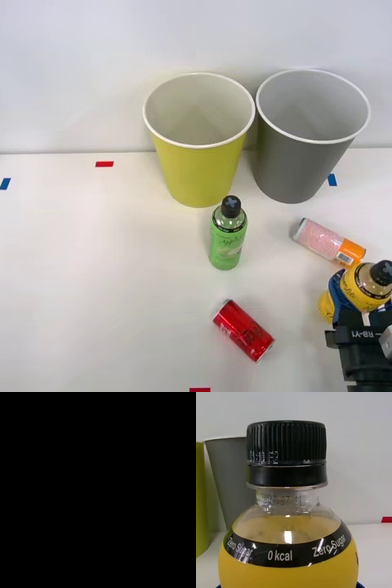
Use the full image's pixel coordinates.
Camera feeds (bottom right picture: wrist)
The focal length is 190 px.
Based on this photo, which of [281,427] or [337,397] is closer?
[281,427]

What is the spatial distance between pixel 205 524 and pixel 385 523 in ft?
1.570

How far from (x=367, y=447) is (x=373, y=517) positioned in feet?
0.642

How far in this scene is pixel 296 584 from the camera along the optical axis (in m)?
0.071

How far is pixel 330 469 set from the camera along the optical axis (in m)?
0.492

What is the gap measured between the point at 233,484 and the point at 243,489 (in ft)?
0.067

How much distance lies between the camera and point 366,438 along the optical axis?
48.3 cm

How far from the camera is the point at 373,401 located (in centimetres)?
46.3

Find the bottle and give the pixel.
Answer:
(290, 574)

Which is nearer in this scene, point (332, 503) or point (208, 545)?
point (208, 545)

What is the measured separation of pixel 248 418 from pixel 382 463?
351 mm

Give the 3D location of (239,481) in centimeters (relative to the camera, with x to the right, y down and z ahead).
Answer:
(-8.9, -1.2, 30.9)

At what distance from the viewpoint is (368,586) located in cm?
28.0

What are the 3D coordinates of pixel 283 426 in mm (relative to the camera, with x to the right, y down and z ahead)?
(-4, -25, 78)

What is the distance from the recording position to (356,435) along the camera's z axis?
1.570ft

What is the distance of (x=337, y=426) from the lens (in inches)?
18.40

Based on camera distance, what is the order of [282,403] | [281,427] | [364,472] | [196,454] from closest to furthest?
1. [281,427]
2. [196,454]
3. [282,403]
4. [364,472]

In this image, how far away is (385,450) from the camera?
496 millimetres
